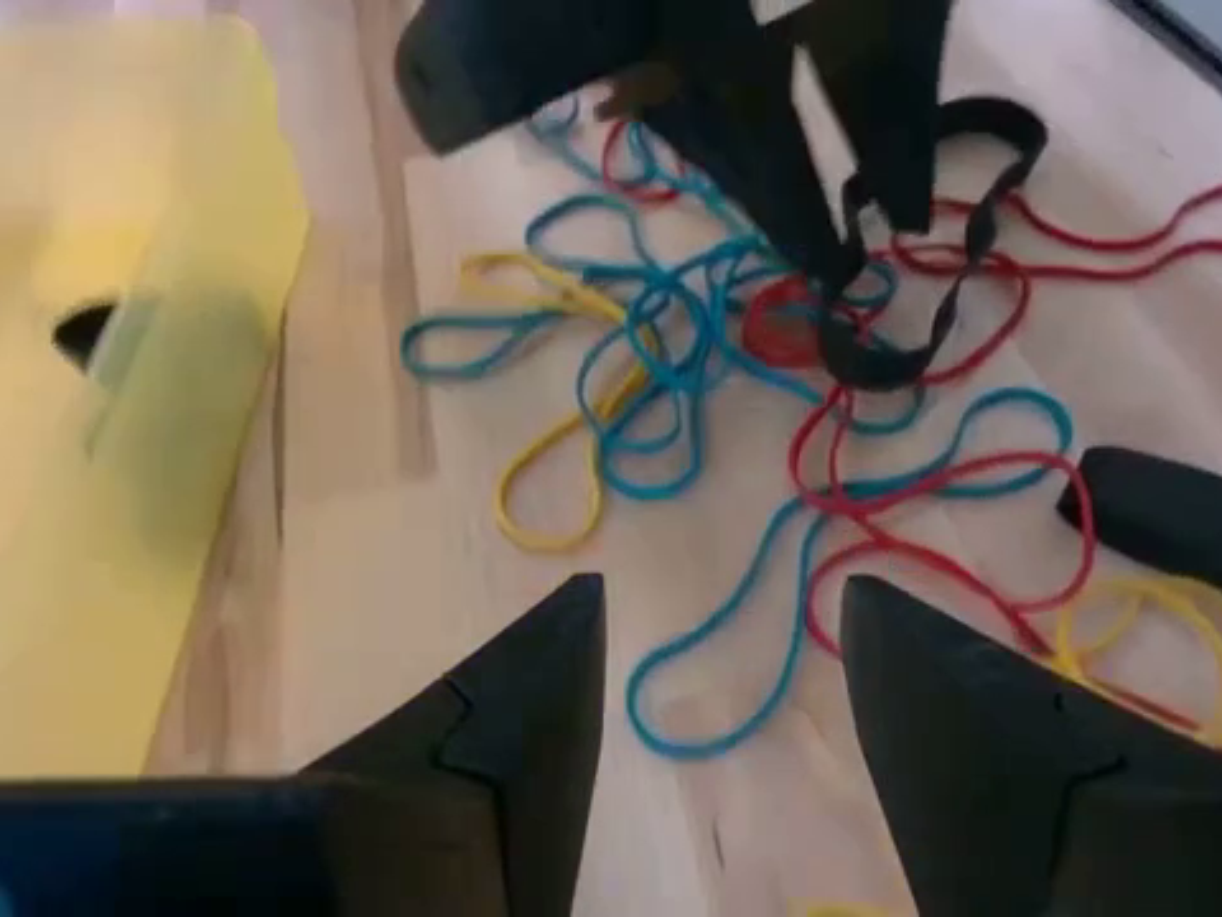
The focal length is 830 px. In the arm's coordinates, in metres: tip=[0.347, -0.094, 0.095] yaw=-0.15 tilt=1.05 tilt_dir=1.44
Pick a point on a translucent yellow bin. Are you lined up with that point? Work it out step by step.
Translucent yellow bin: pixel (64, 177)
Going straight down, the gripper lands at: (710, 819)
Gap right in the image ≈ -0.227 m
Gap up in the image ≈ 0.217 m
Image right, in the arm's axes = (cos(yaw), sin(yaw)) = (cos(-0.15), sin(-0.15)) = (0.989, -0.149)
Image up, in the arm's axes = (-sin(yaw), cos(yaw)) = (0.149, 0.989)
Move = gap right × image right + gap up × image up = -0.227 × (0.989, -0.149) + 0.217 × (0.149, 0.989) = (-0.192, 0.248) m
Target = tip + move = (0.347, -0.094) + (-0.192, 0.248) = (0.155, 0.154) m
Length of the move = √((-0.192)² + 0.248²) = 0.314 m
Lined up (within 0.02 m)? 0.314 ≥ 0.02, so no
